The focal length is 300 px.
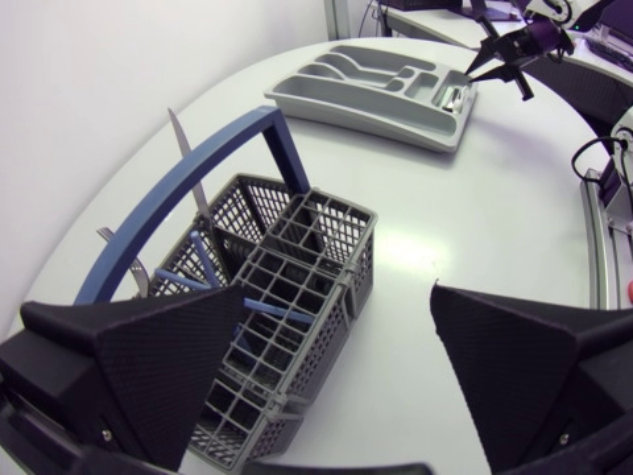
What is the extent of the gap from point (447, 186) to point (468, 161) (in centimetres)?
7.1

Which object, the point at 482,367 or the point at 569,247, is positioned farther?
the point at 569,247

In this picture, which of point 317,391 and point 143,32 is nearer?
point 317,391

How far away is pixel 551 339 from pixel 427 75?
0.606 metres

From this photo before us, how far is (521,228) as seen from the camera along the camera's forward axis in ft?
1.066

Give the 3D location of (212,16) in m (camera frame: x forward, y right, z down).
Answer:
(0.628, -0.302, -0.604)

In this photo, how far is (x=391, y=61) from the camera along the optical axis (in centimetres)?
58.3

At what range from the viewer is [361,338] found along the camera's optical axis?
0.955ft

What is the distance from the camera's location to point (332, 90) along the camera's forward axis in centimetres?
51.9

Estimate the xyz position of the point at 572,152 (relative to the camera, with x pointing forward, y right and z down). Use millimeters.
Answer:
(383, 471, -148)

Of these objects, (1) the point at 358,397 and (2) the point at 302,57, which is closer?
(1) the point at 358,397

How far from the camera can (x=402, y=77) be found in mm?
535

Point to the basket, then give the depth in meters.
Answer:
(322, 256), 0.214 meters

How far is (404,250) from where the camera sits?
0.342 meters

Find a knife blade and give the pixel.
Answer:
(182, 145)

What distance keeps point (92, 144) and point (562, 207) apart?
0.887m

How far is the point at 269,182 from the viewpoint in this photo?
10.78 inches

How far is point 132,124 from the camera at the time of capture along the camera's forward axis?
57.6 centimetres

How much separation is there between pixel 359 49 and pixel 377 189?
42.9 centimetres
